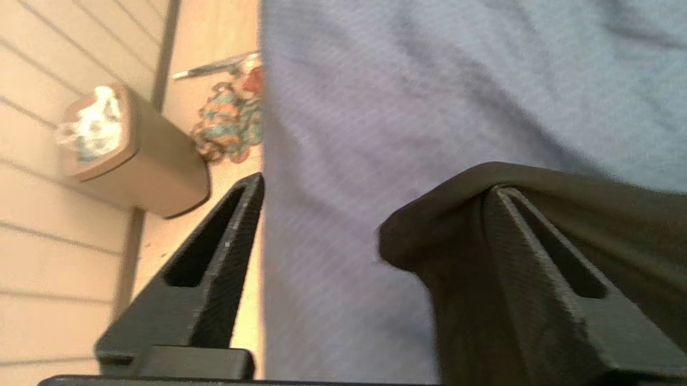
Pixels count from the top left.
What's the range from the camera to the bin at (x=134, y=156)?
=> 32.3 in
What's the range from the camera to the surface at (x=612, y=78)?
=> 8.2 in
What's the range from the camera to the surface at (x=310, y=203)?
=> 9.8 in
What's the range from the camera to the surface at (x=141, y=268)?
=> 40.5 in
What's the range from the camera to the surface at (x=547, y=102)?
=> 8.5 in
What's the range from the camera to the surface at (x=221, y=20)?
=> 50.3 in
